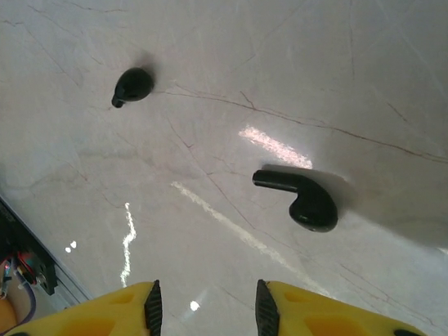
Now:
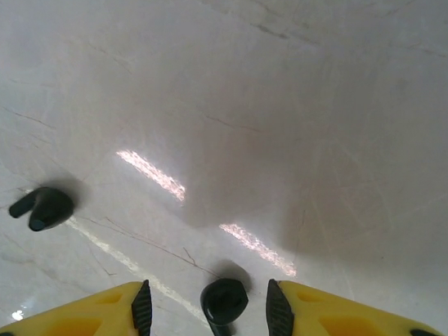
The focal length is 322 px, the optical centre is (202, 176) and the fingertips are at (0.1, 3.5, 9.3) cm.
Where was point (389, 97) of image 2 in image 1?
out of view
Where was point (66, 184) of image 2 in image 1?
[143, 61]
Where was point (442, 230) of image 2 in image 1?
out of view
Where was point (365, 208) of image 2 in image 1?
out of view
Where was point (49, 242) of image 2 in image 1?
[143, 128]
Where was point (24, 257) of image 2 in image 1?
[130, 151]
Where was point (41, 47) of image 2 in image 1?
out of view
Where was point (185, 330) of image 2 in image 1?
[260, 197]
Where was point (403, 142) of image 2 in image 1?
out of view
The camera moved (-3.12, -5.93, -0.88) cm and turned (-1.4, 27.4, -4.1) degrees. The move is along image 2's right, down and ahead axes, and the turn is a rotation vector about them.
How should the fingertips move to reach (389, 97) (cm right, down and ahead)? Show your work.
Same point in image 1: out of view, so can't triangulate
Depth by eye ≈ 8.0 cm
Right of the camera = (x - centre x) × depth / focal length = (389 - 202) × 8.0 / 322 = 4.6 cm
Down from the camera = (y - centre y) × depth / focal length = (97 - 176) × 8.0 / 322 = -2.0 cm
From the fingertips = (right, down, depth) - fingertips = (4.6, -2.0, 8.0) - (0.1, 3.5, 9.3) = (4.5, -5.5, -1.3) cm
Between the fingers? no
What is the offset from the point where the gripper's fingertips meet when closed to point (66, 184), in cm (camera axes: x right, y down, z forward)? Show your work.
Same point in image 1: (143, 61)
Lens distortion: small
Corrected for the turn = (143, 61) rotated by (1.4, -27.4, 4.1) degrees = (-37, 12)
Parallax in y = 12 - 184 = -172 px
Pixels from centre = 12 - 176 = -164 px
Depth = (focal length × move down - pixels from centre × move ahead) / parallax = (322 × (-5.93) - (-164) × (-0.88)) / (-172) = (-1909.46 - 144.32) / (-172) = -2053.78 / (-172) = 11.9 cm
Right of the camera = (x - centre x) × depth / focal length = (66 - 202) × 11.9 / 322 = -5.0 cm
Down from the camera = (y - centre y) × depth / focal length = (184 - 176) × 11.9 / 322 = 0.3 cm
From the fingertips = (right, down, depth) - fingertips = (-5.0, 0.3, 11.9) - (0.1, 3.5, 9.3) = (-5.1, -3.2, 2.6) cm
Between the fingers? no
